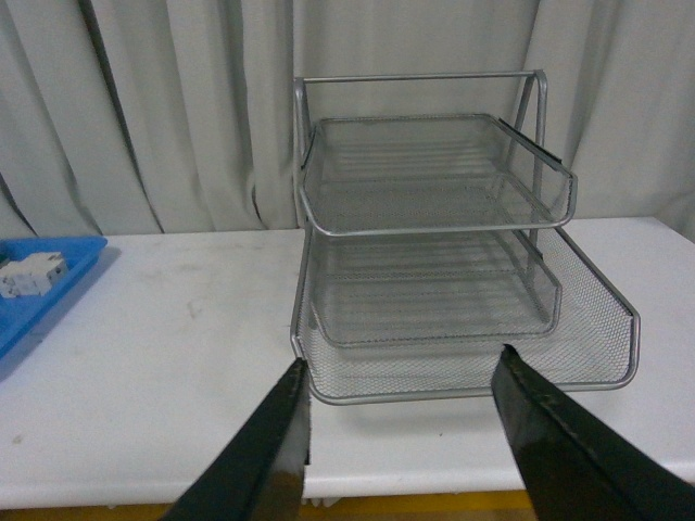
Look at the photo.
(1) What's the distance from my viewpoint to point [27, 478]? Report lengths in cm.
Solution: 36.7 cm
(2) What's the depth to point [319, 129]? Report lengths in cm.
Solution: 63.2 cm
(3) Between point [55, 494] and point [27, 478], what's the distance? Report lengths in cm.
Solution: 3.1 cm
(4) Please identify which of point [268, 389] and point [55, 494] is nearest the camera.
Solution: Point [268, 389]
